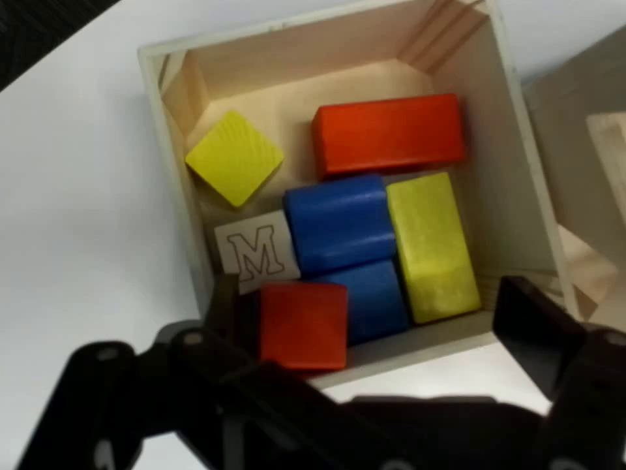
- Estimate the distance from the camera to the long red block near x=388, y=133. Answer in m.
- I'd estimate 0.205 m.
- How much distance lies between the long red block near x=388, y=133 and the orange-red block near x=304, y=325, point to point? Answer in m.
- Straight line: 0.090 m.
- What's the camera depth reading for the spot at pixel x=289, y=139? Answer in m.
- Approximately 0.227 m.
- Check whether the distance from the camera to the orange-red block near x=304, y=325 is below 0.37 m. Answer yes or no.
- yes
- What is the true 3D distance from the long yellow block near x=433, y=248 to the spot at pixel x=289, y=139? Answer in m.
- ~0.083 m
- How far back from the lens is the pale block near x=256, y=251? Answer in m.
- Maybe 0.195 m.
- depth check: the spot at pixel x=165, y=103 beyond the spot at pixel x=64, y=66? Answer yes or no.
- no
